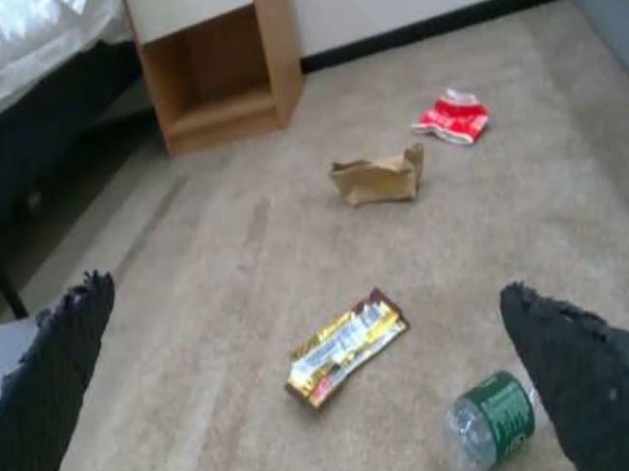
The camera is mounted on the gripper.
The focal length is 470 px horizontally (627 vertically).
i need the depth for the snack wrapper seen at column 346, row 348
26.4 inches
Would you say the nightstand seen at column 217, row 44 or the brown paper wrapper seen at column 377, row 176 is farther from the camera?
the nightstand
